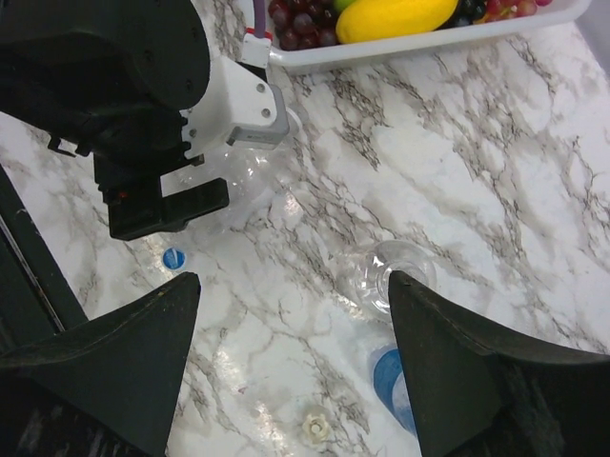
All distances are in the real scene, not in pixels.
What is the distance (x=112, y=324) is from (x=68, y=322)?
0.409 m

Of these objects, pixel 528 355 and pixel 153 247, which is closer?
pixel 528 355

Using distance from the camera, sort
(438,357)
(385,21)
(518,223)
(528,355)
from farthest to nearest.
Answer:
(518,223) > (385,21) > (438,357) > (528,355)

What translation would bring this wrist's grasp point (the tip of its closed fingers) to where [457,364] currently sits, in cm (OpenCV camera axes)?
(3.9, 0.9, -6.9)

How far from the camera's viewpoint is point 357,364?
0.434 m

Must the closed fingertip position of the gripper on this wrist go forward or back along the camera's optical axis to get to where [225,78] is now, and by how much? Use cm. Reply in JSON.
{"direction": "forward", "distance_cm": 9.7}

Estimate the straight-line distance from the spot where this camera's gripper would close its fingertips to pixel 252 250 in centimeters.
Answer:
29.4

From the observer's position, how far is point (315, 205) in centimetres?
44.5

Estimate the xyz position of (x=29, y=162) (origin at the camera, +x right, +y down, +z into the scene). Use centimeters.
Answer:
(-32.4, -7.9, 43.1)

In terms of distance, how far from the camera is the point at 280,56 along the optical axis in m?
0.346

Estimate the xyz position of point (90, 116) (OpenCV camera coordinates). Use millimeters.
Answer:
(-126, -66, 215)

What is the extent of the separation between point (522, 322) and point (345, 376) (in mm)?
225

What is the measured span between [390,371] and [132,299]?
29.4 centimetres

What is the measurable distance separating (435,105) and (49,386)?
0.483 metres

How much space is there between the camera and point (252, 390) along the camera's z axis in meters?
0.425

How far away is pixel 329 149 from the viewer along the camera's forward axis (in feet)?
1.478

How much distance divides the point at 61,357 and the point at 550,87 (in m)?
0.577

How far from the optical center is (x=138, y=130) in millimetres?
245

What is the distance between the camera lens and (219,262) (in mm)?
434

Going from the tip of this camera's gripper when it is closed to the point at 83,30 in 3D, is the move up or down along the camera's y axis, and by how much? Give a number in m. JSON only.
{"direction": "up", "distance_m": 0.093}

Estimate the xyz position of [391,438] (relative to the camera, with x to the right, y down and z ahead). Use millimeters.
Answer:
(97, 241, 430)

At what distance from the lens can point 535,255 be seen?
45.5 cm

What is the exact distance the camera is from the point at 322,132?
451 millimetres

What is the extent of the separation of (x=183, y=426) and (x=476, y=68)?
0.556 meters

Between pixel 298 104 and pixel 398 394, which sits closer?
pixel 398 394

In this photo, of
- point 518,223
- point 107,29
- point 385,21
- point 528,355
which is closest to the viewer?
point 528,355

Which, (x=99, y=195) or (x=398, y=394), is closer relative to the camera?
(x=398, y=394)
